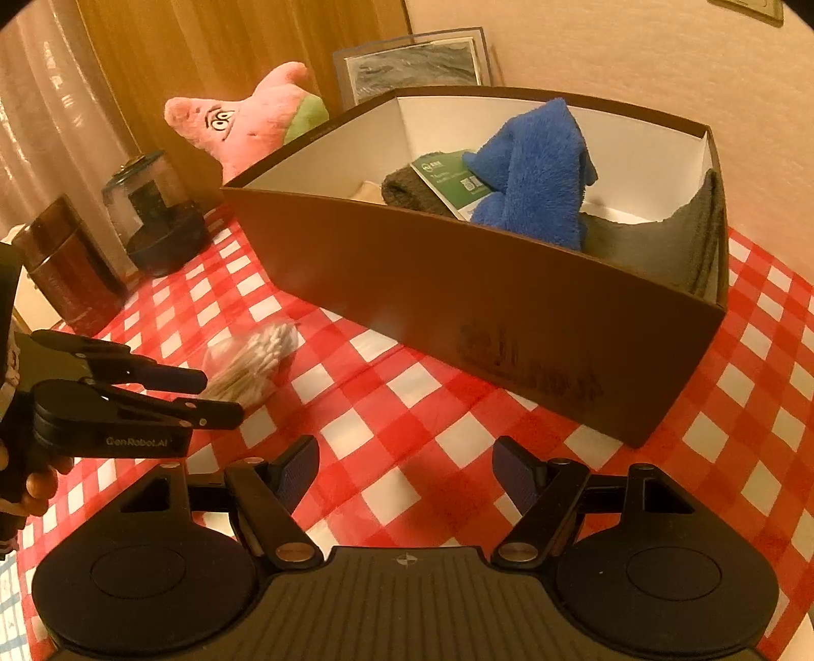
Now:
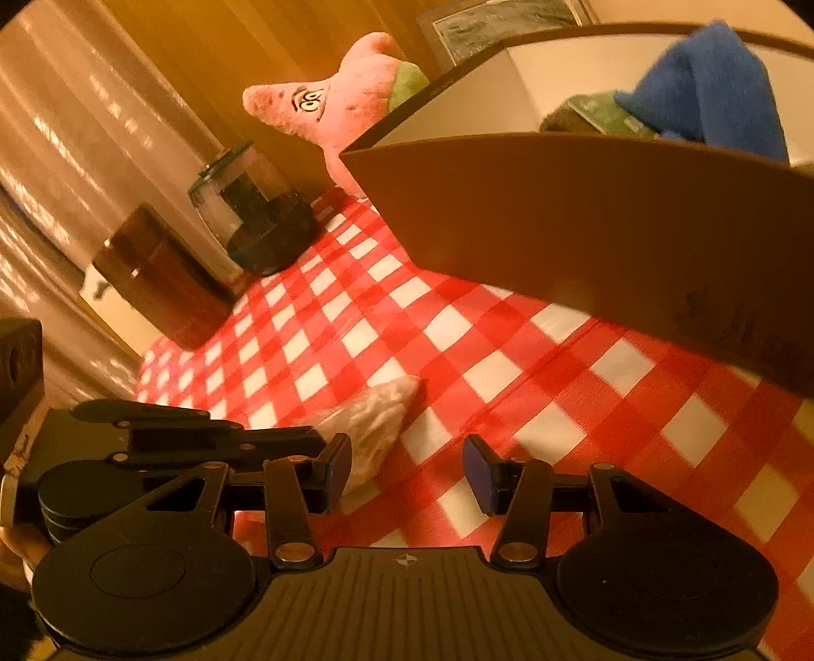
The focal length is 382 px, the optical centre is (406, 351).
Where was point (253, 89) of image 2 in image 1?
[175, 101]
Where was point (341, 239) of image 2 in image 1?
[223, 253]
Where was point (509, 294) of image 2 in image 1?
[339, 318]
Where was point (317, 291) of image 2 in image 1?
[194, 298]
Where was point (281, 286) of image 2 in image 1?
[167, 289]
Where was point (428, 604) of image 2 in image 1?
on the gripper
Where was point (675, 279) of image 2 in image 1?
[449, 318]
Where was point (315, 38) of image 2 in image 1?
[241, 58]
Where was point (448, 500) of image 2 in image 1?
hidden
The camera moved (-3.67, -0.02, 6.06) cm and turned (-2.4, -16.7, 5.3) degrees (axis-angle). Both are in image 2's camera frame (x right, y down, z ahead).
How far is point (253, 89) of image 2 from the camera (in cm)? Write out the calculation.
Same point in image 1: (175, 101)
Lens distortion: too large to triangulate
Depth by eye ≈ 37.8 cm
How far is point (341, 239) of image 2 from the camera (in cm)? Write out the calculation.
Same point in image 1: (223, 253)
Lens distortion: too large to triangulate
Depth by eye ≈ 42.3 cm
